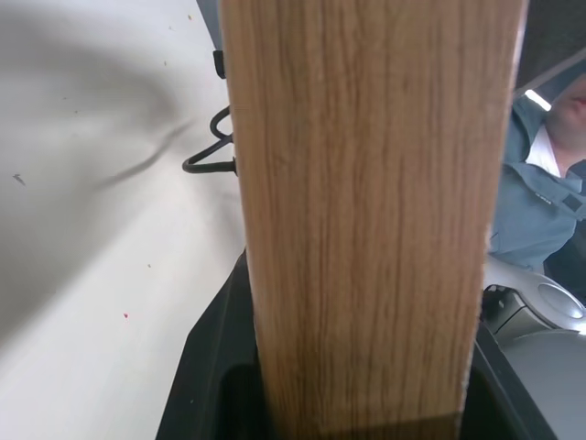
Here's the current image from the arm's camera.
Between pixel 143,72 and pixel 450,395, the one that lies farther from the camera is pixel 143,72.
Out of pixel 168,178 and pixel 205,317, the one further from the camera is pixel 168,178.
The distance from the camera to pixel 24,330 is 5.7 in.
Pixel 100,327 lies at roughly 7.0 in from the camera.
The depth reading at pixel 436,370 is 2.1 in.
